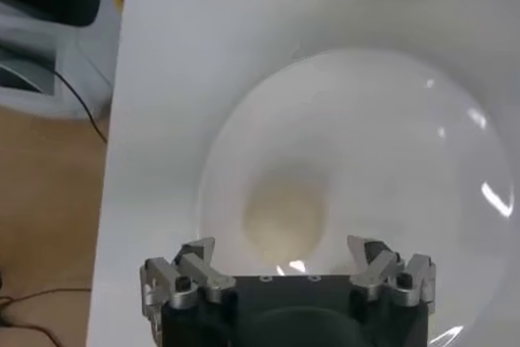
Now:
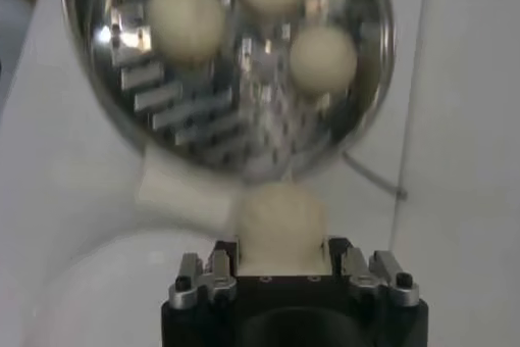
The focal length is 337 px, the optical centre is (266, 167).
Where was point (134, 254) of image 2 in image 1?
[318, 92]
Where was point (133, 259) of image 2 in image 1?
[316, 100]
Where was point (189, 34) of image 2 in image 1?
out of view
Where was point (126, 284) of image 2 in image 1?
[310, 135]
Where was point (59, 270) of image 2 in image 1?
[225, 119]
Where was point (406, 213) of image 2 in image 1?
out of view
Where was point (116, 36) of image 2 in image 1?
out of view
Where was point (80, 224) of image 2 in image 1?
[243, 58]
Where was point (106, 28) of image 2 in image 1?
out of view
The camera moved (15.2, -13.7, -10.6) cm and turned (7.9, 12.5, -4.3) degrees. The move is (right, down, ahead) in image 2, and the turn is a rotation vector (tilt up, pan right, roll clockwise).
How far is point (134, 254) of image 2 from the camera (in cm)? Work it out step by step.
In image 1: (318, 92)
Lens distortion: small
Without the rotation = (318, 92) rotated by (-7.9, -12.5, 4.3) degrees = (247, 142)
Shift in x = 247 - 134 = 113 px
Pixels from centre = 247 - 266 = -19 px
Depth = (focal length · move right - pixels from centre · move ahead) / shift = (337 · 15.2 - (-19) · (-10.6)) / 113 = (5122.4 - 201.4) / 113 = 4921 / 113 = 43.5 cm
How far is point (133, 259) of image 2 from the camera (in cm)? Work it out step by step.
In image 1: (316, 100)
Lens distortion: small
Without the rotation = (316, 100) rotated by (-7.9, -12.5, 4.3) degrees = (245, 149)
Shift in x = 245 - 133 = 112 px
Pixels from centre = 245 - 266 = -21 px
Depth = (focal length · move right - pixels from centre · move ahead) / shift = (337 · 15.2 - (-21) · (-10.6)) / 112 = (5122.4 - 222.6) / 112 = 4899.8 / 112 = 43.7 cm
